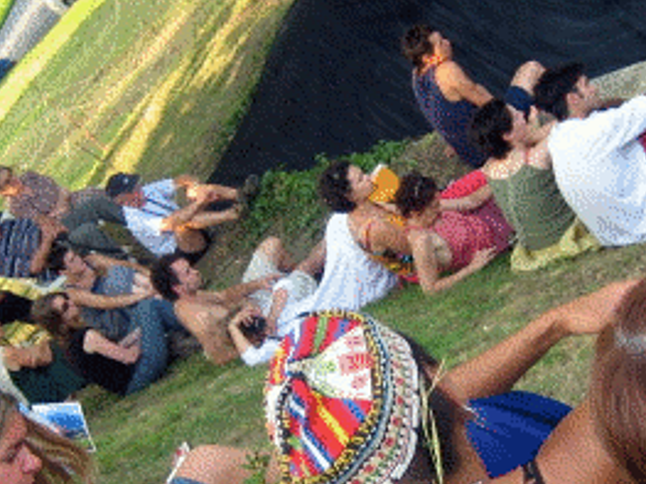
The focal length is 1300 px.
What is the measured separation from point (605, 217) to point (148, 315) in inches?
171

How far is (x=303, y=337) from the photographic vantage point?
9.29 ft

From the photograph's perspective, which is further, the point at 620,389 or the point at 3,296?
the point at 3,296

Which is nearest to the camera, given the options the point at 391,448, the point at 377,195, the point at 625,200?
the point at 391,448

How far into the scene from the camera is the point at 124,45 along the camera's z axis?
19.8 metres

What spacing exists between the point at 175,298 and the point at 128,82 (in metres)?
8.25

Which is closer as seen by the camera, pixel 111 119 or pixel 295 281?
pixel 295 281

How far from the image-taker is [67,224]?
1143 cm

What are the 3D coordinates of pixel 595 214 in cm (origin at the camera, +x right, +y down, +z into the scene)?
(162, -16, 767)

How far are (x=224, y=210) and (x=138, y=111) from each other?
428 centimetres

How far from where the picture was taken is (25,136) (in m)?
21.6

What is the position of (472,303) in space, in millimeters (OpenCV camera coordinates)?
(951, 390, 8215)

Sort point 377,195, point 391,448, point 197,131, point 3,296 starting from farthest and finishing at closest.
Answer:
point 197,131, point 3,296, point 377,195, point 391,448

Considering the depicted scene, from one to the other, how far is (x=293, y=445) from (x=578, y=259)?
5.51m

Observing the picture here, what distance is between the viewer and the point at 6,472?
12.9 ft

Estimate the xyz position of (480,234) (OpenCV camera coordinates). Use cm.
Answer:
(107, -5, 885)

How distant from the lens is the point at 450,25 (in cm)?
1264

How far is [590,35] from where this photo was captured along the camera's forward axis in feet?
40.2

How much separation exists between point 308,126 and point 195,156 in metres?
1.21

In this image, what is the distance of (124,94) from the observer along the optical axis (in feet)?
58.0

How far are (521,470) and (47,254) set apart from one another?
8552 millimetres

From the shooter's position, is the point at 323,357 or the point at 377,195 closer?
the point at 323,357

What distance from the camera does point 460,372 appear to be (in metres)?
3.30
